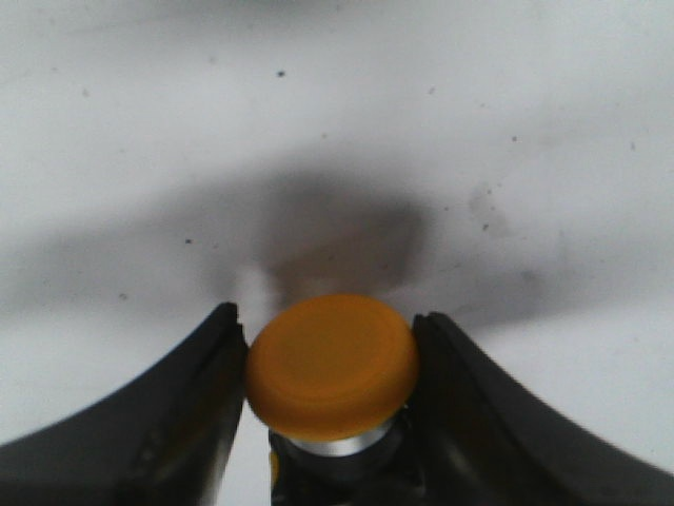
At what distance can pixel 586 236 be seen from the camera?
0.439 feet

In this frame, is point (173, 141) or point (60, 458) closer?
point (60, 458)

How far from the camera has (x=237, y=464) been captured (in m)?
0.15

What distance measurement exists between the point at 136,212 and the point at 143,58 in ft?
0.11

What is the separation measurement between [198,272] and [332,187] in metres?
0.04

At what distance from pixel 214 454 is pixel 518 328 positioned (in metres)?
0.09

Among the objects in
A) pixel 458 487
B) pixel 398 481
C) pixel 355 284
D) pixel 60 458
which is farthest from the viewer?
pixel 355 284

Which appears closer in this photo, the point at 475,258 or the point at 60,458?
the point at 60,458

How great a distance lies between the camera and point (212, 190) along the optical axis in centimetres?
11.8

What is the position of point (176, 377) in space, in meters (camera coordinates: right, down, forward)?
(-0.026, 0.024, 0.085)

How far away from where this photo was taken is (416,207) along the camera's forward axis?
0.12 metres

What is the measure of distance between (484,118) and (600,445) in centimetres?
7.2

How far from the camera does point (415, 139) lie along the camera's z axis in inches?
4.66

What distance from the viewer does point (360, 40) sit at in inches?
4.25

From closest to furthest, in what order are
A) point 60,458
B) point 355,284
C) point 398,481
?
1. point 60,458
2. point 398,481
3. point 355,284

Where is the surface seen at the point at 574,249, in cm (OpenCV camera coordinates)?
(6.2, 0.5, 13.5)

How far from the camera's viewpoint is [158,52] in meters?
0.10

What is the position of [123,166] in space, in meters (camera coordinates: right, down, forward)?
(-0.047, -0.014, 0.114)

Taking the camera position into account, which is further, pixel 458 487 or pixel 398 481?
pixel 398 481

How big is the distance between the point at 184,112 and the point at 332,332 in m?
0.06

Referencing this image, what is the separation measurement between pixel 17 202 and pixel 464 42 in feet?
0.34

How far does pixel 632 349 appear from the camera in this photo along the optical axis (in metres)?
0.15

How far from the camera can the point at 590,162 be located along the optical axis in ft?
0.41
